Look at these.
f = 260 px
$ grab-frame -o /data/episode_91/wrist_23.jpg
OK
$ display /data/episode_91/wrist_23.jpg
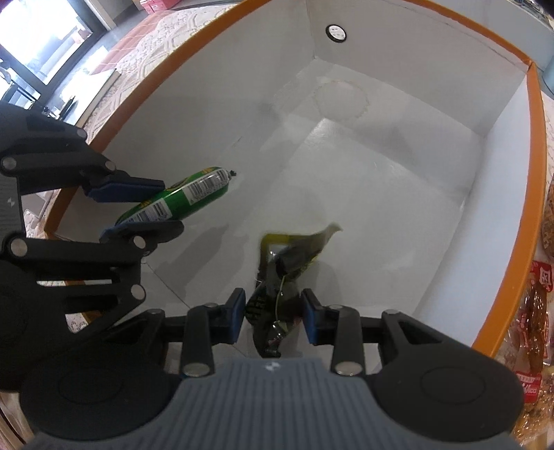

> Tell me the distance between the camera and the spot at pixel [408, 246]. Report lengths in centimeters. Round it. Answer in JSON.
{"result_cm": 18}
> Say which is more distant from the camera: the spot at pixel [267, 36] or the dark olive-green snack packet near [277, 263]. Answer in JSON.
{"result": "spot at pixel [267, 36]"}
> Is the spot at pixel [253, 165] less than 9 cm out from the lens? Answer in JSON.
{"result": false}
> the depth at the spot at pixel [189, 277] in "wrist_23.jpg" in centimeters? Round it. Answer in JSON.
{"result_cm": 21}
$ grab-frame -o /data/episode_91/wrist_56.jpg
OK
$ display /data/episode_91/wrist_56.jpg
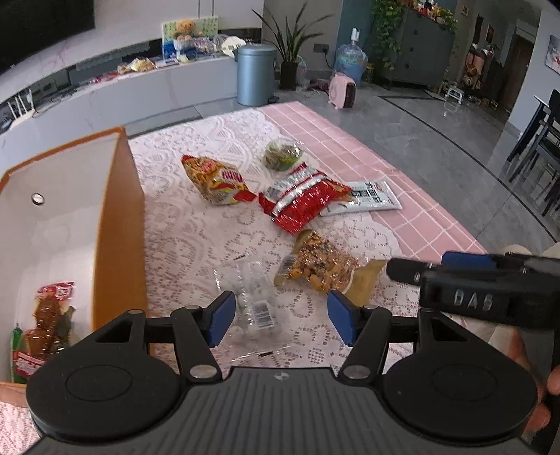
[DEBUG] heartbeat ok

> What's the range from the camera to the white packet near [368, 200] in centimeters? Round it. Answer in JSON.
{"result_cm": 36}
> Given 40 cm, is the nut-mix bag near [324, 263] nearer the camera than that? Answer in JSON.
{"result": true}
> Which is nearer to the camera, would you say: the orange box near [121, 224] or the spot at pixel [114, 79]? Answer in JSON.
{"result": "orange box near [121, 224]"}
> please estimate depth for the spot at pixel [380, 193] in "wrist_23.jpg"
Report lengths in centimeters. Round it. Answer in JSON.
{"result_cm": 19}
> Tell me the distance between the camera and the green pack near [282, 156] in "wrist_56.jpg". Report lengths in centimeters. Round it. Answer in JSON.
{"result_cm": 37}
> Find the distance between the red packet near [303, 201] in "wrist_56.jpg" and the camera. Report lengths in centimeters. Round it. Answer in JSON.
{"result_cm": 32}
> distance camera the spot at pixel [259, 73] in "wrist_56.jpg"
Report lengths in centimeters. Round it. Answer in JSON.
{"result_cm": 136}
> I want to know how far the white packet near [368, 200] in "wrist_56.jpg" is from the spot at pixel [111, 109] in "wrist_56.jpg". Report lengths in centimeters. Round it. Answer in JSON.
{"result_cm": 156}
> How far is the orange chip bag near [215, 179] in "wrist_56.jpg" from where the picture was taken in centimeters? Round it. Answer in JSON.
{"result_cm": 29}
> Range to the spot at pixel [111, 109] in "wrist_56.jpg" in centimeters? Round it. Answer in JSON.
{"result_cm": 118}
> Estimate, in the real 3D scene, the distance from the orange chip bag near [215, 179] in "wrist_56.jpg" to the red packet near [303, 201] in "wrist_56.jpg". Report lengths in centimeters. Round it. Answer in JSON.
{"result_cm": 11}
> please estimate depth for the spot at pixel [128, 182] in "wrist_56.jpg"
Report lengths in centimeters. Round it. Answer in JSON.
{"result_cm": 26}
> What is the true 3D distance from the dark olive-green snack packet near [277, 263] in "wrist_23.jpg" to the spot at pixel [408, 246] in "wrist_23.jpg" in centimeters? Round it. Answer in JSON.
{"result_cm": 11}
